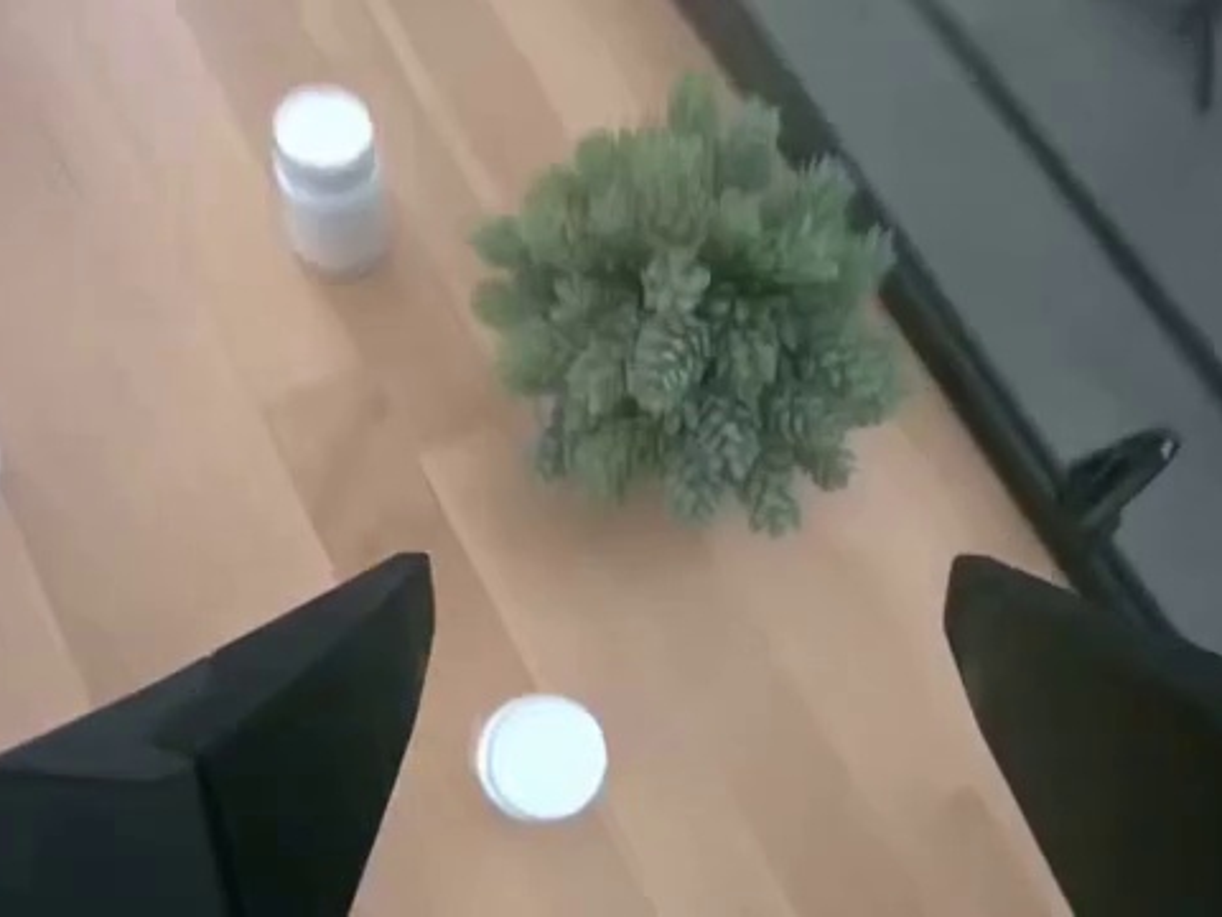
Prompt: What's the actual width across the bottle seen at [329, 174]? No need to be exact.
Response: A grasp on the bottle seen at [329, 174] requires a jaw opening of about 4 centimetres.

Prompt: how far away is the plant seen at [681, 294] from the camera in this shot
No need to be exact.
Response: The camera sees the plant seen at [681, 294] at a depth of 24 centimetres.

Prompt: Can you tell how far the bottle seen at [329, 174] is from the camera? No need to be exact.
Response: The bottle seen at [329, 174] lies at roughly 30 centimetres from the camera.

